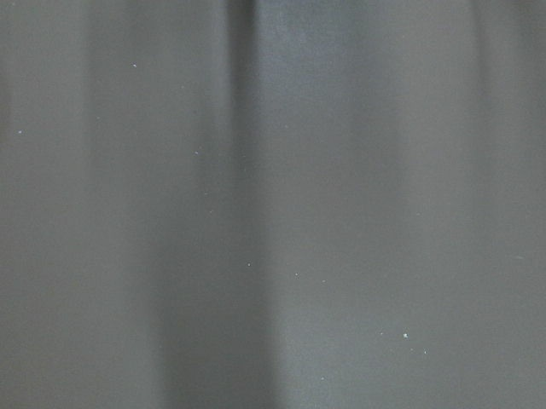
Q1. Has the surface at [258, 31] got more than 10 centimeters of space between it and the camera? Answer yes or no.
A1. yes

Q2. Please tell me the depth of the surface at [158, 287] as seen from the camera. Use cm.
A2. Approximately 32.8 centimeters.

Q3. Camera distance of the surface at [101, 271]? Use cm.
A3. Roughly 33.1 centimeters from the viewpoint.

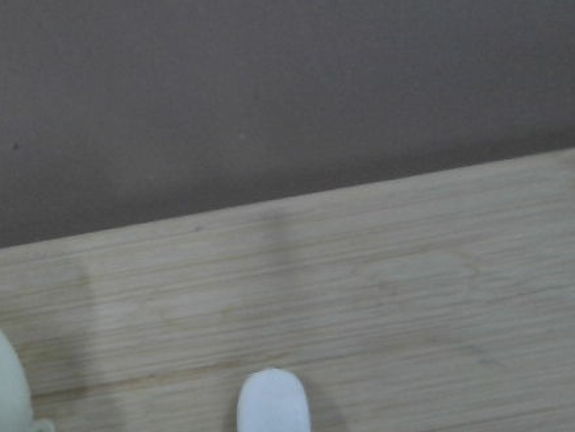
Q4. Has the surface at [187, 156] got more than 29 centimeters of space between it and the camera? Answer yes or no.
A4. no

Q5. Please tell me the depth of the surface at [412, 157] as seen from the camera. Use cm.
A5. Approximately 17.3 centimeters.

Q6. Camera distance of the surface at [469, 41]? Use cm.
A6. Roughly 17.6 centimeters from the viewpoint.

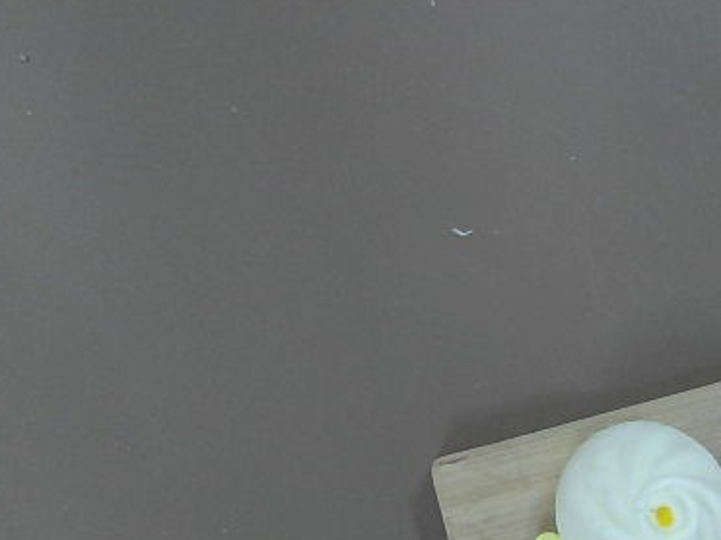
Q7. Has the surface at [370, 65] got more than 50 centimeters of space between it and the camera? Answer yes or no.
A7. no

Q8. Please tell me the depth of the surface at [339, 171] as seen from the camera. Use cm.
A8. Approximately 35.9 centimeters.

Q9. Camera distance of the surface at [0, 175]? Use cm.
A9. Roughly 37.3 centimeters from the viewpoint.

